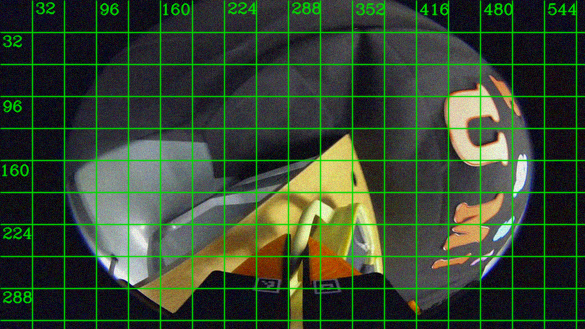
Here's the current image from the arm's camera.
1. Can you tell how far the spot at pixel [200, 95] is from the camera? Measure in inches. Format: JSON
{"value_in": 18.1}
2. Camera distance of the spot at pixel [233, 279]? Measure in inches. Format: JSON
{"value_in": 2.3}
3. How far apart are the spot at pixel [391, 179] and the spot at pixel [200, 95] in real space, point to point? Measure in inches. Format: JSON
{"value_in": 33.3}
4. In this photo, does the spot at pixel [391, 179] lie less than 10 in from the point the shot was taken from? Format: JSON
{"value": false}
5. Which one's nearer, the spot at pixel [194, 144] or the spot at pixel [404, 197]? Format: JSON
{"value": "spot at pixel [404, 197]"}
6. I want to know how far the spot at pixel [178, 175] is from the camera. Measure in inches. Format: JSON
{"value_in": 26.7}
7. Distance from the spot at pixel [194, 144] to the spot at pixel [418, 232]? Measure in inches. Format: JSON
{"value_in": 53.6}
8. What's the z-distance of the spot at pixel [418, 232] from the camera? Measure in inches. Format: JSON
{"value_in": 20.6}
